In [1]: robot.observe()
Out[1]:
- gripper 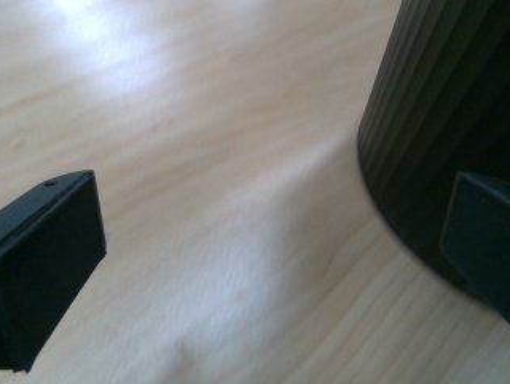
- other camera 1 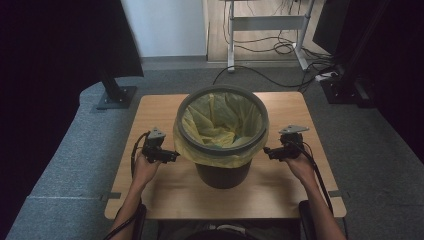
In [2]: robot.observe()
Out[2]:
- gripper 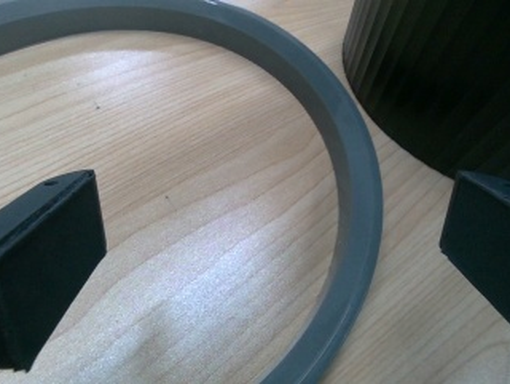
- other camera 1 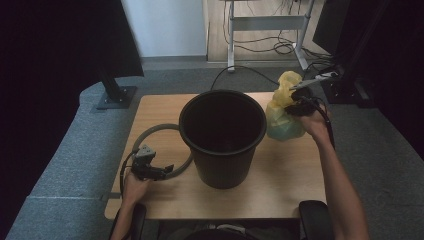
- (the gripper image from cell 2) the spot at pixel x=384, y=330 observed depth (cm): 14.0
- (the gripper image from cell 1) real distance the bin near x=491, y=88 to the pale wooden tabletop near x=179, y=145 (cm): 16.6
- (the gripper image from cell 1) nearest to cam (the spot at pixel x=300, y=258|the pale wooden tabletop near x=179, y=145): spot at pixel x=300, y=258
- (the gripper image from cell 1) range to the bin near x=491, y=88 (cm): 11.1
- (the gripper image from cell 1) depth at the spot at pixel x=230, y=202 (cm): 19.9
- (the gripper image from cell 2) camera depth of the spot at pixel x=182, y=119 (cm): 18.9
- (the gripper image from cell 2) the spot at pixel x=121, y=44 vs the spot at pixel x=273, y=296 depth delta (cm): 7.5
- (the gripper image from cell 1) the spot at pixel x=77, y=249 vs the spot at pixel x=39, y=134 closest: spot at pixel x=77, y=249
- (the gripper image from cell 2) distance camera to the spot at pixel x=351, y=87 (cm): 21.3
